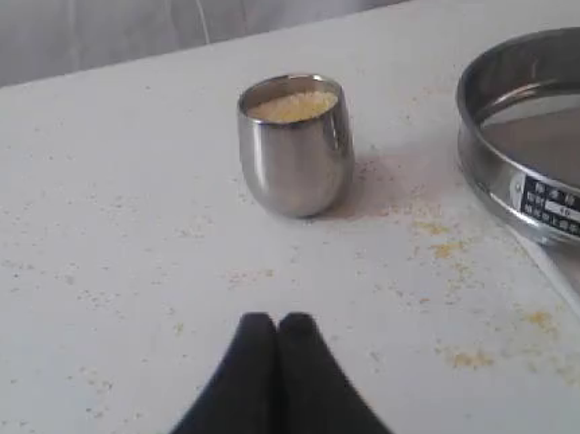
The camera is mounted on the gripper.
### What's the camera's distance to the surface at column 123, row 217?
45.4 centimeters

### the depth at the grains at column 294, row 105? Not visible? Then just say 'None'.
41.5 centimeters

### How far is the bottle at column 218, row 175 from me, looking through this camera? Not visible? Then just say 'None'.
None

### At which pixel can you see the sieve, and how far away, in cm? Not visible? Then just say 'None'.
column 489, row 153, 36.7 centimeters

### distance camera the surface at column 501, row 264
37.4 centimeters

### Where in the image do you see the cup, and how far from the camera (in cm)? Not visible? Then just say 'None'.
column 296, row 153, 38.5 centimeters

